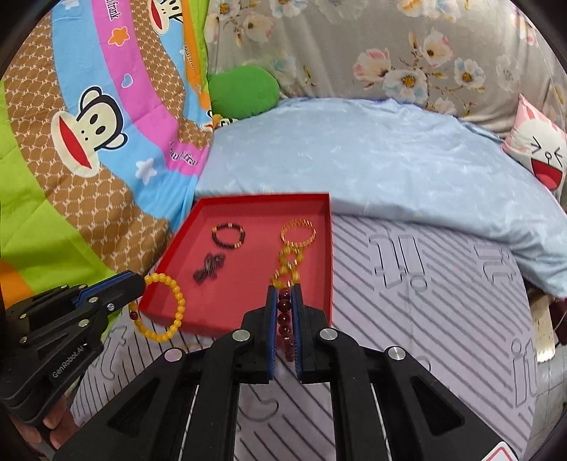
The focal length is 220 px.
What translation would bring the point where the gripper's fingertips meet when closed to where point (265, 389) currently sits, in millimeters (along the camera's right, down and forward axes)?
(-21, 125, 67)

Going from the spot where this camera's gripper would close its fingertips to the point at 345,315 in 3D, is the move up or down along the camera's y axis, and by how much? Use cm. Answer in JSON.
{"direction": "down", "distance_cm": 5.6}

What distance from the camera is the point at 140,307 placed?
231 mm

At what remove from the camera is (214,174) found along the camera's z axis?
0.47m

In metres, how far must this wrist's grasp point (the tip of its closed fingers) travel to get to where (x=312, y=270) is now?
0.18

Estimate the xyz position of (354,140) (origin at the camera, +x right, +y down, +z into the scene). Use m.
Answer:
(0.189, -0.263, 0.529)

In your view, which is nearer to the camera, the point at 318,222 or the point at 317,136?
the point at 318,222

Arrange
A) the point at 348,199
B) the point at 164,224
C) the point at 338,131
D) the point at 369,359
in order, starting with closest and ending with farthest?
the point at 369,359 < the point at 348,199 < the point at 164,224 < the point at 338,131

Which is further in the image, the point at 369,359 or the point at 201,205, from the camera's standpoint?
the point at 201,205

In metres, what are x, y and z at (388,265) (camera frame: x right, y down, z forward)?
(0.150, 0.038, 0.291)

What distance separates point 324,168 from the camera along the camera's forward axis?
0.43m

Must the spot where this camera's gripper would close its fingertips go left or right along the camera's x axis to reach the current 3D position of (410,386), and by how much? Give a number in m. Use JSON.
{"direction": "right", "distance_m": 0.034}

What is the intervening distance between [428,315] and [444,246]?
0.14 meters

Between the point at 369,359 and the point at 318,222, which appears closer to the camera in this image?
the point at 369,359

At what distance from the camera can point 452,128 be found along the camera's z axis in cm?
62.3

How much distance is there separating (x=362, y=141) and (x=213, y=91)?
0.67 metres

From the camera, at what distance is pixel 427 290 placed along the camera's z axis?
248mm

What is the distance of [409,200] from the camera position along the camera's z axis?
33.5cm

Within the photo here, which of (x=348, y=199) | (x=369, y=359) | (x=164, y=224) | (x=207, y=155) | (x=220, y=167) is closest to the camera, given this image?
(x=369, y=359)

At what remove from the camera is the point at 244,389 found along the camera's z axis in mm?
197

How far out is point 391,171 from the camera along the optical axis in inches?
16.02

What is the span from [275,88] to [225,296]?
38.70 inches

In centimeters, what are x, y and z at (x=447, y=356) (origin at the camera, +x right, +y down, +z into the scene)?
(19.4, 14.0, 17.8)

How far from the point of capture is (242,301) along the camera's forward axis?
0.28 m

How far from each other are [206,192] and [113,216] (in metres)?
0.20

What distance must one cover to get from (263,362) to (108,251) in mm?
408

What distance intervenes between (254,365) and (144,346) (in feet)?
0.92
